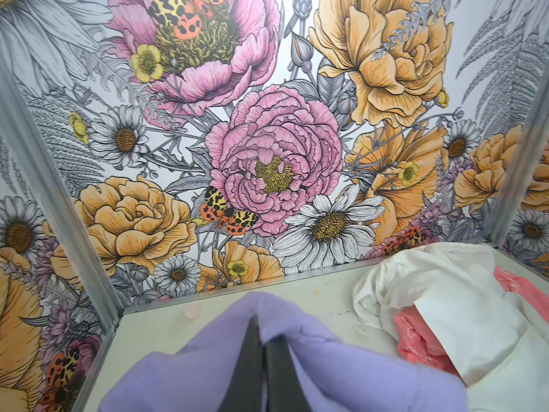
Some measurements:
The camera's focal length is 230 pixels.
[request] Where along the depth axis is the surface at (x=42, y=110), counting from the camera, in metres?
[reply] 0.427
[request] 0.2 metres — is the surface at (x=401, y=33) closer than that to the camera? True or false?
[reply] false
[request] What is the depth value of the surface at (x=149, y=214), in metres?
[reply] 0.560
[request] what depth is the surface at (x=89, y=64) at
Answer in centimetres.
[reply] 41.3
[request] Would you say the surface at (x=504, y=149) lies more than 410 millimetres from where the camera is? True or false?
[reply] true
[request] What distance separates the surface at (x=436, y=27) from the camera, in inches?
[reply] 20.1
